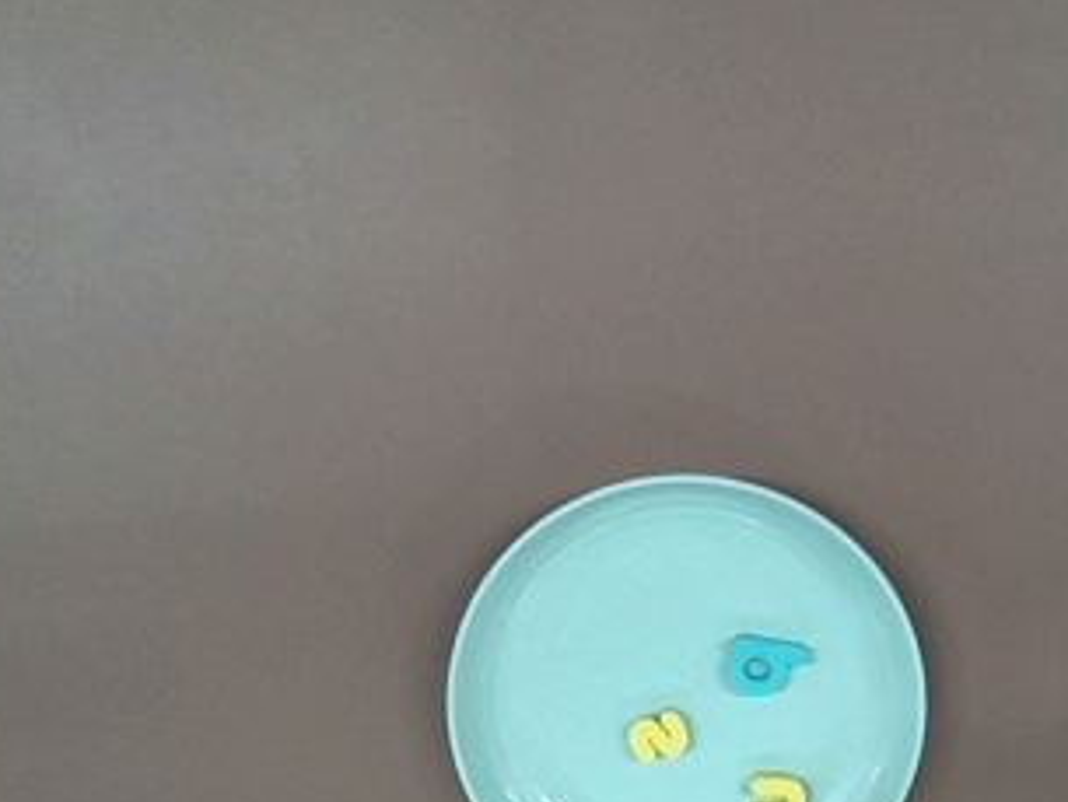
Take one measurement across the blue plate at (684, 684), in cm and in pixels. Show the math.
Actual size ≈ 19.8 cm
Edge pixels: (449, 703), (926, 703)
Size in pixels = 926 - 449 = 477 px
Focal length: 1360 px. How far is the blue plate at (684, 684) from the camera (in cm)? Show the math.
Distance from the camera = focal length * actual size / size in pixels = 1360 * 19.8 / 477 = 56.5 cm
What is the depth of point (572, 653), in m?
0.580
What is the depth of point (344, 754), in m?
0.599
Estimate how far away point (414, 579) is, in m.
0.579
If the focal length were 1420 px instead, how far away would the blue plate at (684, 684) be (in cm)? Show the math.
Distance from the camera = focal length * actual size / size in pixels = 1420 * 19.8 / 477 = 58.9 cm
